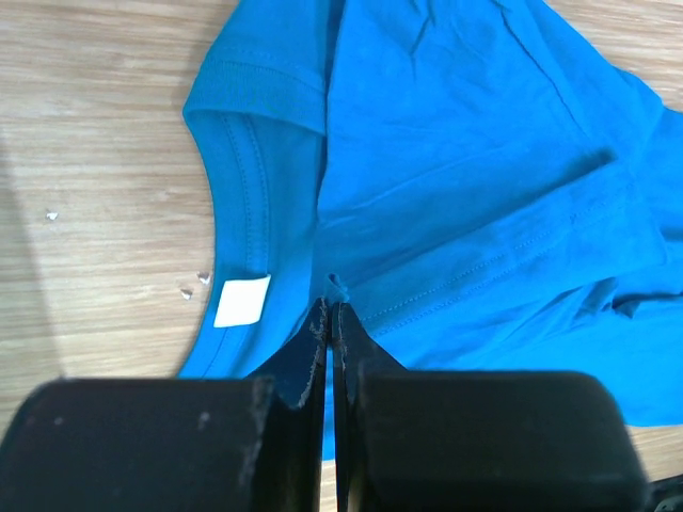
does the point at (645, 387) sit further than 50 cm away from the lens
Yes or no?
no

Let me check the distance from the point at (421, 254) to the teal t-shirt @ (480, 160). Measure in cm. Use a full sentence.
As the crow flies, the point at (421, 254) to the teal t-shirt @ (480, 160) is 5.3 cm.

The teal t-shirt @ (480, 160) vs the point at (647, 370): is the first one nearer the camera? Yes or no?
yes

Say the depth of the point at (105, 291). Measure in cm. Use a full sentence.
In this image, the depth of the point at (105, 291) is roughly 18.1 cm.

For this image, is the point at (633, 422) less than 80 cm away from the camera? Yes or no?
yes

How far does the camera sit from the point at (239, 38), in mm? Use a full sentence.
Relative to the camera, the point at (239, 38) sits at a depth of 145 mm.

